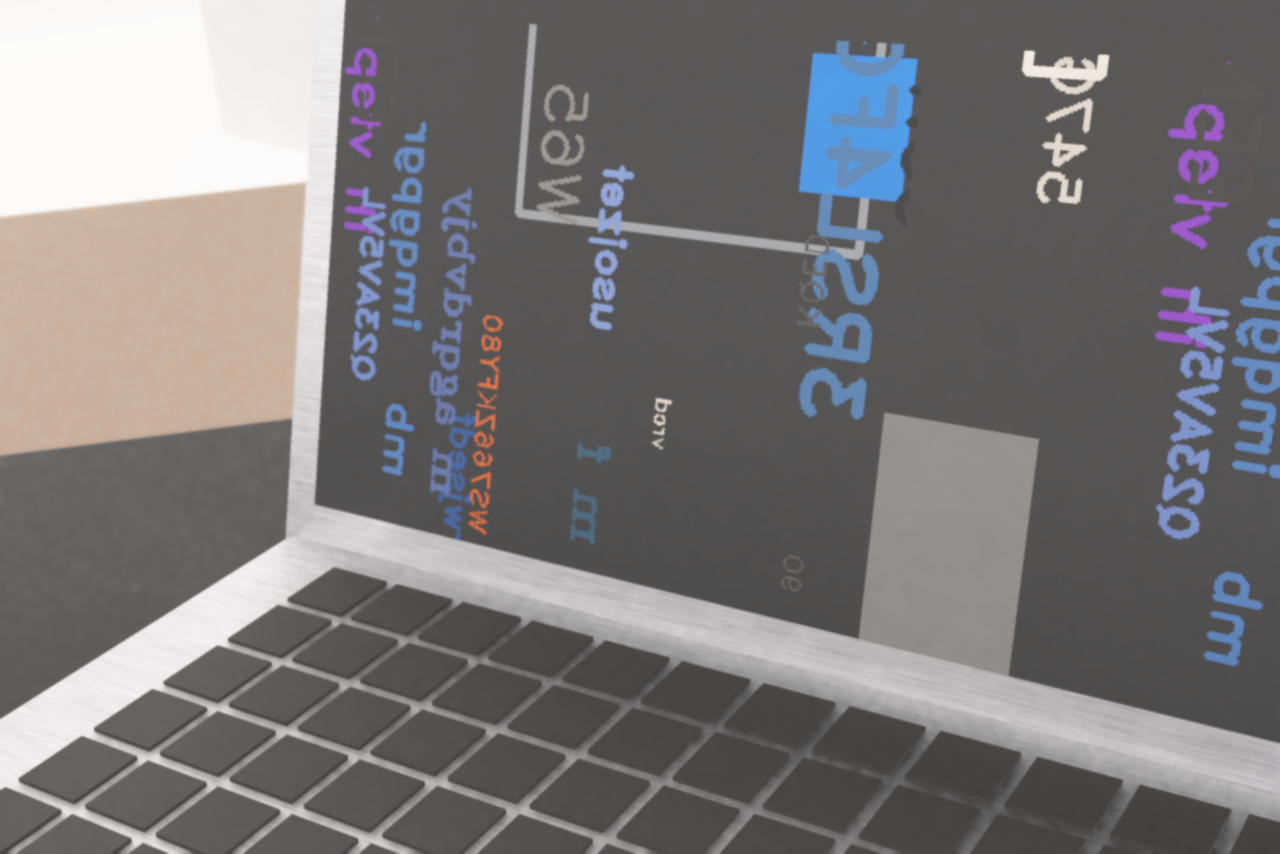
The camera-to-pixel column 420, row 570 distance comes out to 40.6 cm.
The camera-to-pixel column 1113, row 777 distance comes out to 31.4 cm.
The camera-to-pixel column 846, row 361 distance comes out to 34.4 cm.
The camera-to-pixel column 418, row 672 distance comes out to 36.4 cm.
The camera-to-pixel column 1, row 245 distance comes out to 390.5 cm.
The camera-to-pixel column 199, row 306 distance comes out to 342.8 cm.
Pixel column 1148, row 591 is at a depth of 31.6 cm.
